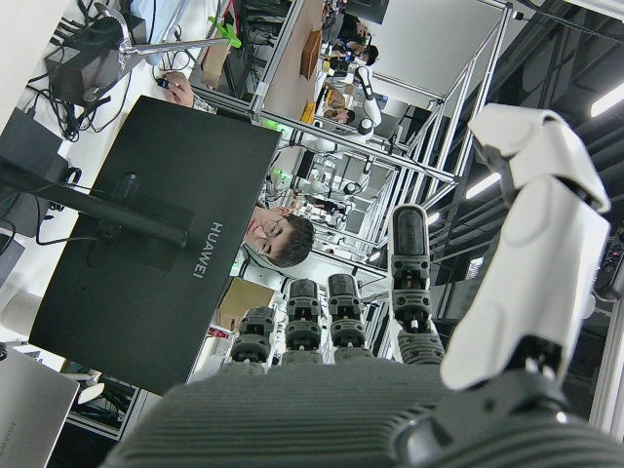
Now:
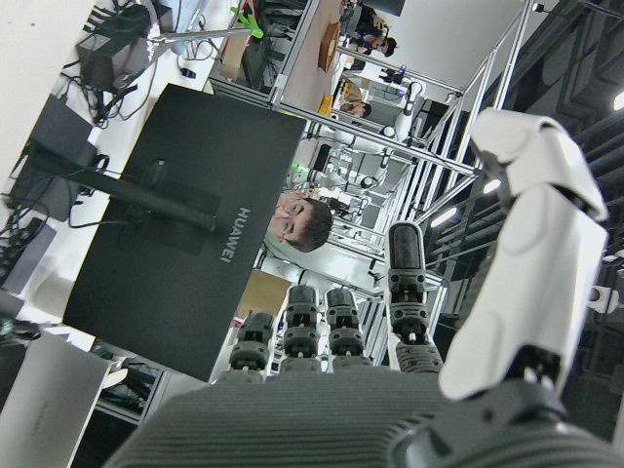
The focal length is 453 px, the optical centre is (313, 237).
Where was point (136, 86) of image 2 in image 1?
[108, 97]
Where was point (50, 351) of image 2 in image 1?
[18, 370]
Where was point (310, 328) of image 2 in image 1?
moved
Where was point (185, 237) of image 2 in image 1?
[157, 252]
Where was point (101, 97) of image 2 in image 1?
[72, 109]
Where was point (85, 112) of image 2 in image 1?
[54, 125]
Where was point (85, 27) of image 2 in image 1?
[52, 40]
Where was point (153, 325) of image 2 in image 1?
[124, 343]
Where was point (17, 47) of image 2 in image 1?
out of view
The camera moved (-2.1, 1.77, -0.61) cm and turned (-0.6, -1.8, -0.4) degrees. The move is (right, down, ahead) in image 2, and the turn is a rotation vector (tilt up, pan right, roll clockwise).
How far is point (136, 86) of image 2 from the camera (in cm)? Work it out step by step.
Match in image 1: (108, 97)
Lens distortion: small
Without the rotation = (108, 97) rotated by (0.6, 1.8, 0.4) degrees = (125, 92)
Disparity in x = 125 - 136 = -11 px
Pixels from centre = 125 - 313 = -188 px
Depth = (focal length × move right - pixels from centre × move ahead) / disparity = (453 × (-2.1) - (-188) × (-0.61)) / (-11) = (-951.3 - 114.68) / (-11) = -1065.98 / (-11) = 96.9 cm
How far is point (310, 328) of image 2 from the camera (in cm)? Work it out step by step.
Match in image 1: it moved, so can't triangulate
Estimated depth ≈ 21.9 cm
